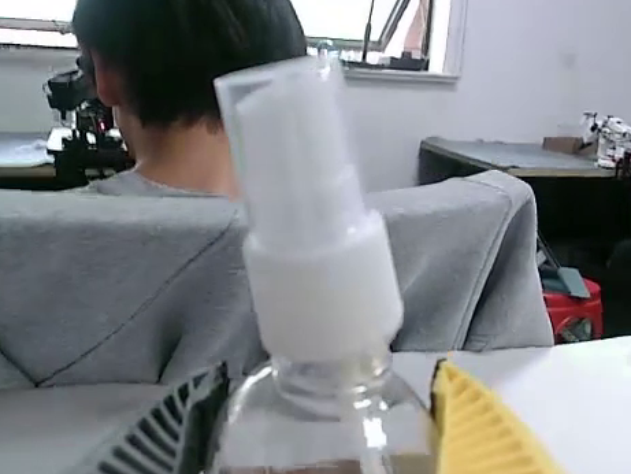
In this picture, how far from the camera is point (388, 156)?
Looks like 2.417m.
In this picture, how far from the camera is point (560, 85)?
Looks like 2.506m.
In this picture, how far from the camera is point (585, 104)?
Looks like 2.542m.
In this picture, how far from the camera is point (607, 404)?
Looks like 0.510m.
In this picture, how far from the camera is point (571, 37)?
Looks like 2.469m.
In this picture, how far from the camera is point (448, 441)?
Looks like 0.099m.
